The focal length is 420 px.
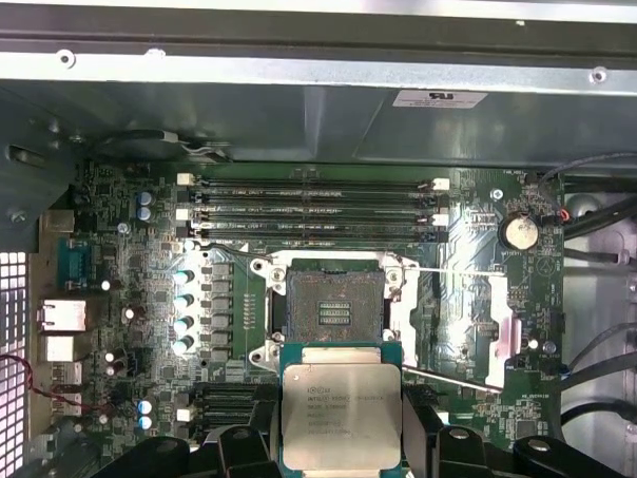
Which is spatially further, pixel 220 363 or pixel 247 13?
pixel 220 363

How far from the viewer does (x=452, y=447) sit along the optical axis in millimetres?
100

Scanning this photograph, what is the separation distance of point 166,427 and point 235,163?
0.552 ft

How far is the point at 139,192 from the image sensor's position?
10.05 inches

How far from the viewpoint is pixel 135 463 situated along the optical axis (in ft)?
0.304

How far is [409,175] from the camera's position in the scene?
0.843 feet

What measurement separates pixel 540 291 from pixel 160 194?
0.244 metres

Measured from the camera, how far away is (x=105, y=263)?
25.4 centimetres

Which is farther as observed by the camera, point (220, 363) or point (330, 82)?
point (220, 363)

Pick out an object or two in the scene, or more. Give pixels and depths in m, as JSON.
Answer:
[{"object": "cpu", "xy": [339, 416], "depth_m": 0.145}, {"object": "thin metal lever", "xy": [460, 271], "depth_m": 0.259}, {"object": "dark square socket", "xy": [335, 303], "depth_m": 0.254}]

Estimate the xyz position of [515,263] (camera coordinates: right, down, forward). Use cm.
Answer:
(12.3, 1.5, 26.1)

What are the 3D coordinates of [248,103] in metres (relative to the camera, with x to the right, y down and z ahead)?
(-0.027, -0.052, 0.161)

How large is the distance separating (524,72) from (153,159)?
21.3 centimetres

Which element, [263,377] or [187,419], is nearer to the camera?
[187,419]

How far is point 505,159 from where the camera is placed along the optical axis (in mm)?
246

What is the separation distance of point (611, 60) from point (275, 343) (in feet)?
0.678

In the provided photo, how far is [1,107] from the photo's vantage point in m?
0.153

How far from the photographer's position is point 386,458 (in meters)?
0.145
